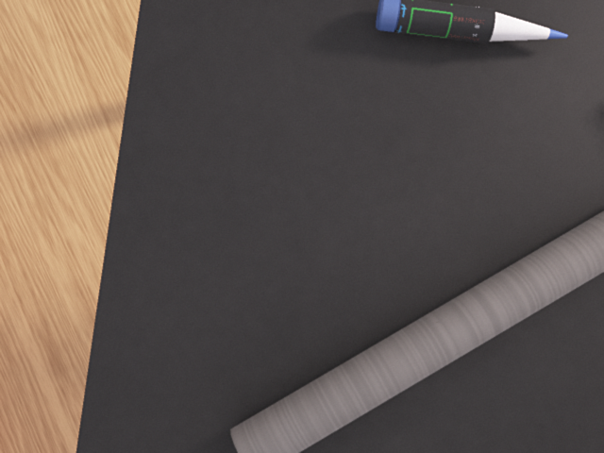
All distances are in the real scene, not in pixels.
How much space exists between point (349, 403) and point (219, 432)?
0.068 m

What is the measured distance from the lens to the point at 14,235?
568mm

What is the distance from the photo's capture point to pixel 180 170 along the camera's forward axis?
31.4 centimetres

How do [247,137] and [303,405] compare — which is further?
[247,137]

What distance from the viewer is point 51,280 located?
1.856 feet

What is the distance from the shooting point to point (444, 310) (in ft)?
0.965

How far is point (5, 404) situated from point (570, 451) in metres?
0.466

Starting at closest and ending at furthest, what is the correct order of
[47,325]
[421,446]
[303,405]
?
[303,405] → [421,446] → [47,325]

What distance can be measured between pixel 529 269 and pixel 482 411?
0.075 meters

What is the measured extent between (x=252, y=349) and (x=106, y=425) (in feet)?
0.257

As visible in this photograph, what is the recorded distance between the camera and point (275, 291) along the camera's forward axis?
1.020ft

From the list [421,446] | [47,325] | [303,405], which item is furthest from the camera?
[47,325]

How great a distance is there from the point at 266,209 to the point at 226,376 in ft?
0.276

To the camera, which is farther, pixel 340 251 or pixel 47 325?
pixel 47 325

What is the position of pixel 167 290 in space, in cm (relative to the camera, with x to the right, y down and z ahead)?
(-6.6, 3.1, 30.9)

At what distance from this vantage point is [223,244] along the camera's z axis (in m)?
0.312

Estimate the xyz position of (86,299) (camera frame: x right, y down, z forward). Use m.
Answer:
(-0.193, 0.066, 0.565)

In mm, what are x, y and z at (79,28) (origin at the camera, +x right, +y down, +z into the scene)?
(-207, -184, 586)

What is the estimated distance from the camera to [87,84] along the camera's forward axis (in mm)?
582

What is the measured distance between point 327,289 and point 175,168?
9.7 centimetres

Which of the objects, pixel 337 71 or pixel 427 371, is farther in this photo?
pixel 337 71

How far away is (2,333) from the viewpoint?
1.838ft

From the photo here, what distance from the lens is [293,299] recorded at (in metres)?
0.311
